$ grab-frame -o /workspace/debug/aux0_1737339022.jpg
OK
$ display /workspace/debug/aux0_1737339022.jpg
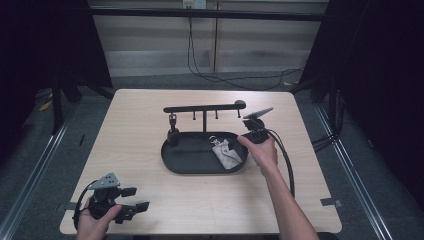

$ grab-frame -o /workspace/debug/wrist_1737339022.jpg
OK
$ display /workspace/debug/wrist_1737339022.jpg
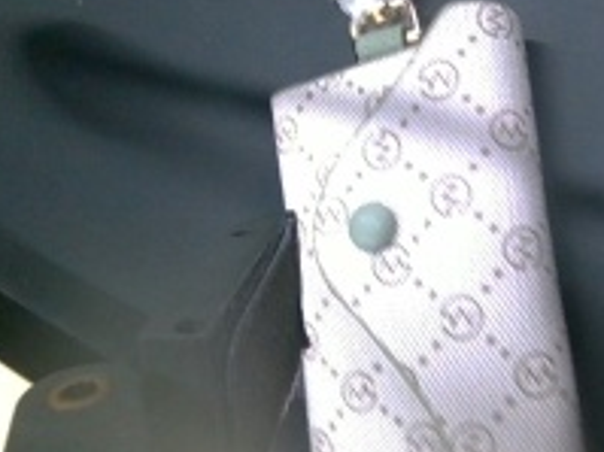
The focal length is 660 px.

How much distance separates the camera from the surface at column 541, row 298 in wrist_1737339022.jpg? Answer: About 122 millimeters.
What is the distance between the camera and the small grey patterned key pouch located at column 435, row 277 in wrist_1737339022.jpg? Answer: About 130 millimeters.
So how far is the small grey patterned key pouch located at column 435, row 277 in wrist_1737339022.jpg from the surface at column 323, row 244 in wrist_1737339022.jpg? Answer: About 25 millimeters.
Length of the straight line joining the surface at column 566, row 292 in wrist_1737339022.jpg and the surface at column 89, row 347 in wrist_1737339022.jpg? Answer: About 148 millimeters.
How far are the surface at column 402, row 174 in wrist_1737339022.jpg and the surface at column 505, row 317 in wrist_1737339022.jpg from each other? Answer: About 36 millimeters.
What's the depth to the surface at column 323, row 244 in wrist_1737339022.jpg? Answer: About 141 millimeters.
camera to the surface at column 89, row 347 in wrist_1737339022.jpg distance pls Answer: About 218 millimeters.
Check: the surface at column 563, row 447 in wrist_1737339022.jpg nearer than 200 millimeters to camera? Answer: Yes.
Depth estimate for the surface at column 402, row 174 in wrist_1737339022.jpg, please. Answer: About 135 millimeters.
